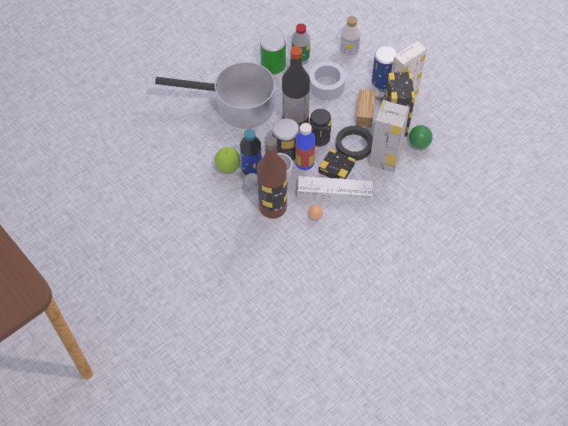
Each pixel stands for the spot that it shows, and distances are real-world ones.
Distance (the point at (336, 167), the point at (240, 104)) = 1.2 feet
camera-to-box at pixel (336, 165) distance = 7.8 feet
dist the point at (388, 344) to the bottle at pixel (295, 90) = 2.3 feet
